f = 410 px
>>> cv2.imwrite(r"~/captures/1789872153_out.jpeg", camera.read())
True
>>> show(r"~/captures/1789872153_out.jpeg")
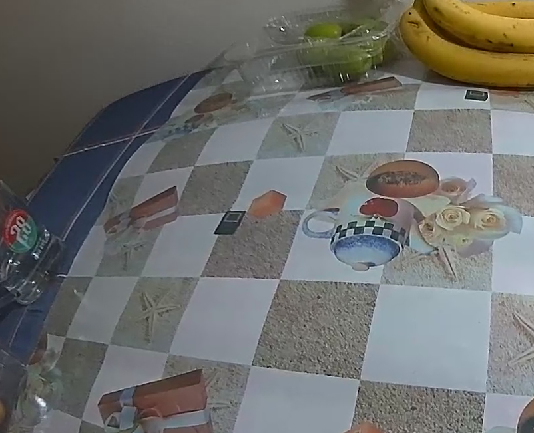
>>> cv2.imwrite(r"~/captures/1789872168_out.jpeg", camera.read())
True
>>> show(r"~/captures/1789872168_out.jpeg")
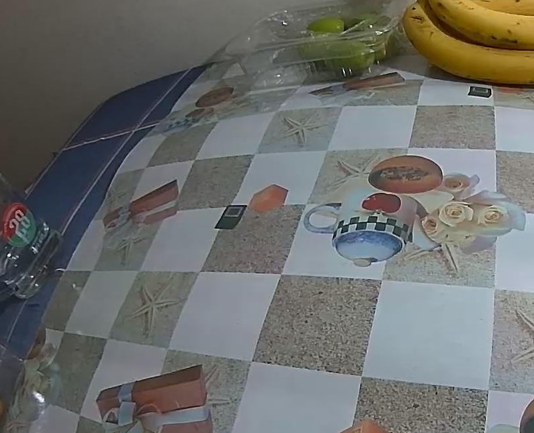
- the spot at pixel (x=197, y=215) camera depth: 13.5 inches
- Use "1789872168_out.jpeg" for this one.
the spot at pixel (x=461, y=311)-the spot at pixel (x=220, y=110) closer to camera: the spot at pixel (x=461, y=311)
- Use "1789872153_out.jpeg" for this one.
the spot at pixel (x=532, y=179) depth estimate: 9.6 inches
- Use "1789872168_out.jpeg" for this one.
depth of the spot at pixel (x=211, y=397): 8.8 inches
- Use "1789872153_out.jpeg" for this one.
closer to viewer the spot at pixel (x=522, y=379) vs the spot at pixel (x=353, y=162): the spot at pixel (x=522, y=379)
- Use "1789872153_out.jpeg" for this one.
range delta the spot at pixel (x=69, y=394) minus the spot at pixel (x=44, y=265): -4.7 inches
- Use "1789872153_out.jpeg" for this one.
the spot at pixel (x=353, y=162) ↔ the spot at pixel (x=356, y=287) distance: 4.7 inches
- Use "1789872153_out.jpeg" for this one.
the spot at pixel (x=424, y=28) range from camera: 14.3 inches
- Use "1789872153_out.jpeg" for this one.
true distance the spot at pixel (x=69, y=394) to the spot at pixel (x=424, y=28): 17.8 inches
